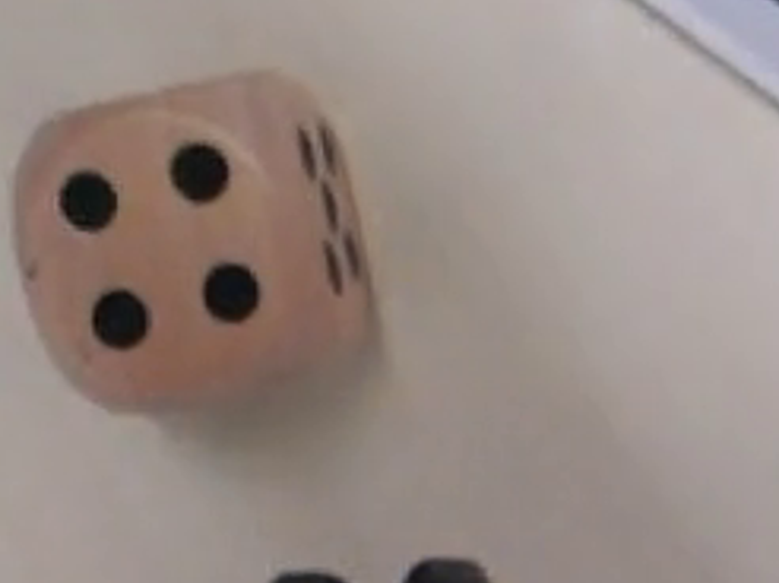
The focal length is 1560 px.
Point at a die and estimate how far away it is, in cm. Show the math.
Location: (194, 242)
Endpoints: (24, 286), (358, 212)
Size in pixels = √((358 - 24)² + (286 - 212)²) = 342 px
True size ≈ 3.6 cm
Distance = focal length × true size / size in pixels = 1560 × 3.6 / 342 = 16.4 cm
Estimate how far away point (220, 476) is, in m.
0.178
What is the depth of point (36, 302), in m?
0.159
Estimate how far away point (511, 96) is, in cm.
16.6
